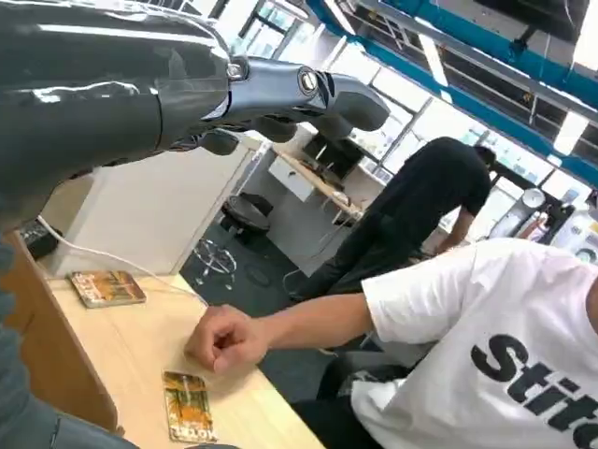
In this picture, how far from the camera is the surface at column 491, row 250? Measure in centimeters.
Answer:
About 59.9 centimeters.
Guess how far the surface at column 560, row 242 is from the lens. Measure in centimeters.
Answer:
About 156.1 centimeters.
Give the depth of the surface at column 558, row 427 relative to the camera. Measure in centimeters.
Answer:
About 50.2 centimeters.
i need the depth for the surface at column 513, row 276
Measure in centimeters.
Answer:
About 56.8 centimeters.
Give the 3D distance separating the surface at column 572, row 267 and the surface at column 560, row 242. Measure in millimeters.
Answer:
About 1202 millimeters.
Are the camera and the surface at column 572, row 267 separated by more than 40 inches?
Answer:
No.
